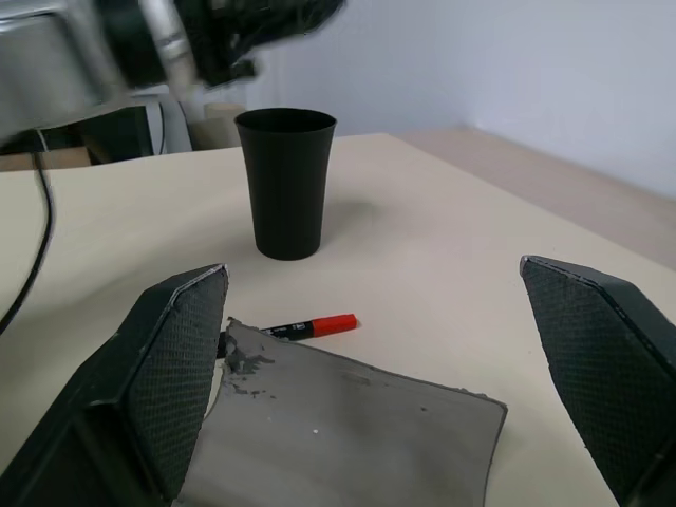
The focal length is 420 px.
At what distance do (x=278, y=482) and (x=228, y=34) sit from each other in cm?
21.8

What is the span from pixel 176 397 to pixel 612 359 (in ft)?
0.24

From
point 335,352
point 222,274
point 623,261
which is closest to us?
point 222,274

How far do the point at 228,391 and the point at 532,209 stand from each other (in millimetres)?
404

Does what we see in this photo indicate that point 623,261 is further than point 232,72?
Yes

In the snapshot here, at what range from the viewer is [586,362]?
0.07 m

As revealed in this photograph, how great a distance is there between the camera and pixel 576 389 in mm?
78

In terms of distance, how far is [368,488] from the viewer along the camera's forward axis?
190 millimetres

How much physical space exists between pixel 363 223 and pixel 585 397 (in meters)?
0.36

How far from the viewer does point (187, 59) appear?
0.672 feet

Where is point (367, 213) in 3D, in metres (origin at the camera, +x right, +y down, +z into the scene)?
(0.037, -0.042, 0.449)

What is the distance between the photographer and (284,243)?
36.1cm

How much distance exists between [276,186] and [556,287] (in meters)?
0.27

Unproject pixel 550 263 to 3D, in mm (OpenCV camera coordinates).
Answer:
(49, 2, 92)

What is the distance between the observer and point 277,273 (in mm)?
353

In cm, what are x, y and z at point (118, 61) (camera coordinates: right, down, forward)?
(-10.2, -9.1, 19.7)

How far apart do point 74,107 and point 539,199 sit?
48.9 centimetres

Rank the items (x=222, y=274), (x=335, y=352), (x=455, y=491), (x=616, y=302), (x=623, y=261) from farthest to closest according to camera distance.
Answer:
(x=623, y=261) > (x=335, y=352) > (x=455, y=491) > (x=222, y=274) > (x=616, y=302)

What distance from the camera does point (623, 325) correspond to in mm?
67

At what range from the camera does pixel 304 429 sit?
0.707 feet

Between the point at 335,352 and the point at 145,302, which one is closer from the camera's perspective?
the point at 145,302

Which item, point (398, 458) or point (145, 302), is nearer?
point (145, 302)

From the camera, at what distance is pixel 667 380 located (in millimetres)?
58
